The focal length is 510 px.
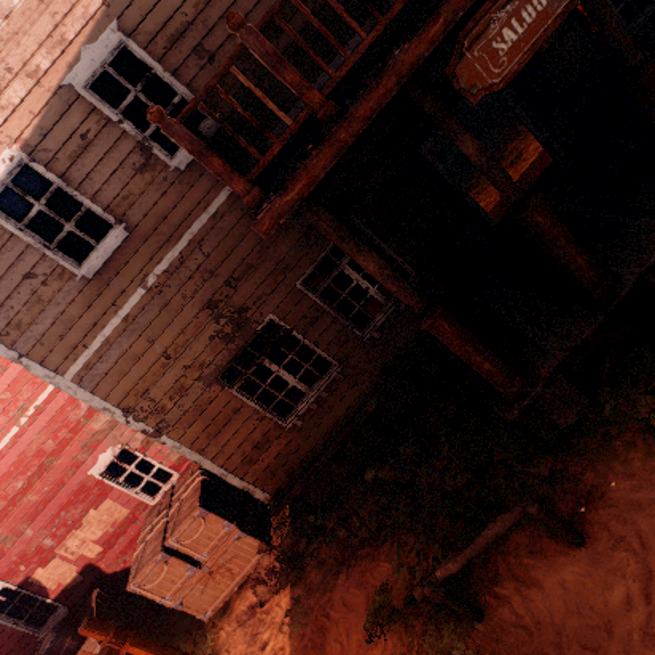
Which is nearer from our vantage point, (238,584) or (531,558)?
(531,558)

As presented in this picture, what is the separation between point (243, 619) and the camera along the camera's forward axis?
10114 millimetres

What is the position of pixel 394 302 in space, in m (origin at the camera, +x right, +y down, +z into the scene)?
(1.16, -0.46, 8.46)

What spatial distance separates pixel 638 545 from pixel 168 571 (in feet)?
28.2

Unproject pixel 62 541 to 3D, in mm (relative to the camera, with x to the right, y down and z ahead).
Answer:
(-5654, 4585, 12348)

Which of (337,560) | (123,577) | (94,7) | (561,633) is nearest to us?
(561,633)

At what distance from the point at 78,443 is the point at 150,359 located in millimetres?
4640

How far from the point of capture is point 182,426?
8662 millimetres

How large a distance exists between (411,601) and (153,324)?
535 cm

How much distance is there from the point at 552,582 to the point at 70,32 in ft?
28.5

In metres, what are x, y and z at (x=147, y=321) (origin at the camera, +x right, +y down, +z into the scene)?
(-2.61, -0.14, 7.99)

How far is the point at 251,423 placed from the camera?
8844 millimetres

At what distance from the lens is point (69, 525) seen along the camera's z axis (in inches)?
482

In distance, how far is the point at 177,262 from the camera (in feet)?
25.4

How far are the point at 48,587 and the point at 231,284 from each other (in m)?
9.18

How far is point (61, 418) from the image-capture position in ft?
37.3

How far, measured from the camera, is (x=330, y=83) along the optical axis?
4334mm

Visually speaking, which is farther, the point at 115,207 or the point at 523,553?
the point at 115,207

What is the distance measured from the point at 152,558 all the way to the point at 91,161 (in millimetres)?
7299

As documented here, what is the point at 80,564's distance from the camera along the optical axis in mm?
12621

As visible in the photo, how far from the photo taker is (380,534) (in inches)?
327

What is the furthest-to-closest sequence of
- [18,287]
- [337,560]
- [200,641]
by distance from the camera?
1. [200,641]
2. [337,560]
3. [18,287]

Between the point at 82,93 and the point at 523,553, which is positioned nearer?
the point at 523,553
